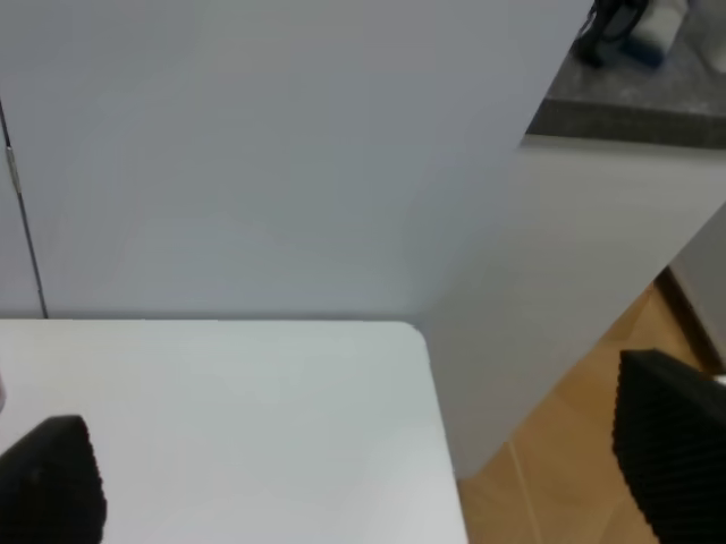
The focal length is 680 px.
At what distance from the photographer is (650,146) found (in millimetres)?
587

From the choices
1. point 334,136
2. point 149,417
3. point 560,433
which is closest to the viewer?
point 334,136

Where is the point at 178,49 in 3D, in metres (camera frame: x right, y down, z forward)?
(-0.118, -0.148, 0.448)

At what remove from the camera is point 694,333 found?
5.997 ft

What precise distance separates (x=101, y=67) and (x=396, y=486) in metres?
0.45

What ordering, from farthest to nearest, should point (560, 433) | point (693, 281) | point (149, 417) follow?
point (693, 281) > point (560, 433) > point (149, 417)

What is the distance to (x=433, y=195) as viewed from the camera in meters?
0.60

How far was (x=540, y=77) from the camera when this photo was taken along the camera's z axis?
502mm

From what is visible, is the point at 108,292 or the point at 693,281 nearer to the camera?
the point at 108,292

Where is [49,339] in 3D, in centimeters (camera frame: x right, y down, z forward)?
(-29.9, 6.1, 66.3)

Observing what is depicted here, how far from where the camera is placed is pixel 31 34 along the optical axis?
42.8 centimetres

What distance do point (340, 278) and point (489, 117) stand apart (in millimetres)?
234

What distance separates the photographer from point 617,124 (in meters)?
0.56

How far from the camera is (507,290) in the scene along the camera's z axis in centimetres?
73.9

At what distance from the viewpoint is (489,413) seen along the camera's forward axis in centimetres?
99.9

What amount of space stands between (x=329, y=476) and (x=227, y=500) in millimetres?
98

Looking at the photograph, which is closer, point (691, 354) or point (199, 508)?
point (199, 508)

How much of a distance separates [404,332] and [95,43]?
1.506 ft

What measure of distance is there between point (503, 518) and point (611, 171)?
92.6 centimetres

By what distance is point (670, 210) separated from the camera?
0.66 m

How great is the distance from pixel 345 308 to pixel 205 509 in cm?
24.9

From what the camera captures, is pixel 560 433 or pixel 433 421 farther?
pixel 560 433

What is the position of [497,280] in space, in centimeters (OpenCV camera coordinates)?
(14.4, 0.5, 72.1)
